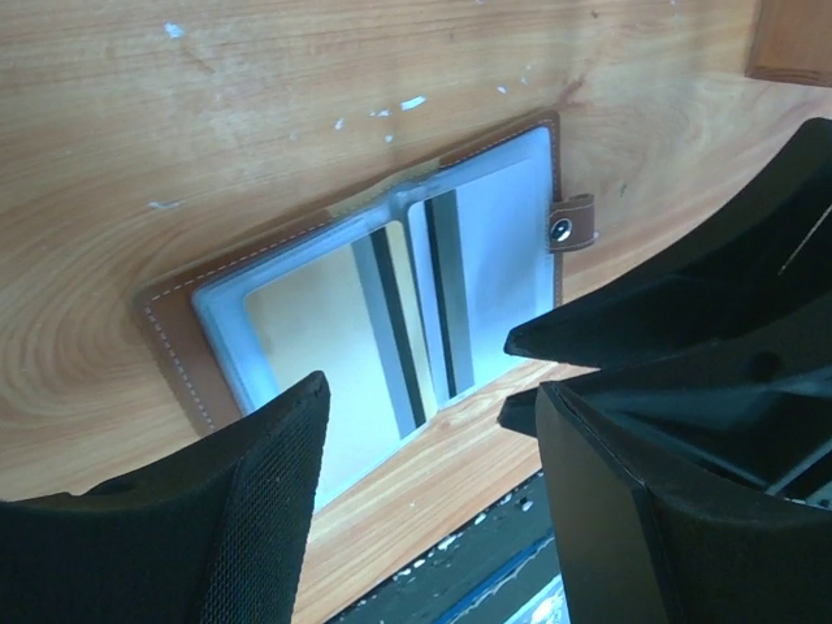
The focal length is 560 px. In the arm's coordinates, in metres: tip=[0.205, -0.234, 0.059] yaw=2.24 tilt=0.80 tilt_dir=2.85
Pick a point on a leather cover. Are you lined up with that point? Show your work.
Leather cover: pixel (186, 363)
Going straight down, the gripper lands at: (350, 330)
Offset right in the image ≈ -0.048 m
Offset up in the image ≈ -0.001 m
Image right, in the arm's axes = (cos(yaw), sin(yaw)) = (cos(2.24), sin(2.24)) = (-0.620, 0.784)
Image up, in the arm's axes = (-sin(yaw), cos(yaw)) = (-0.784, -0.620)
Move = offset right * image right + offset up * image up = -0.048 * (-0.620, 0.784) + (-0.001) * (-0.784, -0.620) = (0.031, -0.037) m
Target = tip + move = (0.205, -0.234) + (0.031, -0.037) = (0.236, -0.271) m
Distance to move = sqrt(0.031^2 + (-0.037)^2) = 0.048 m
Lined up (within 0.02 m)? 0.048 >= 0.02, so no
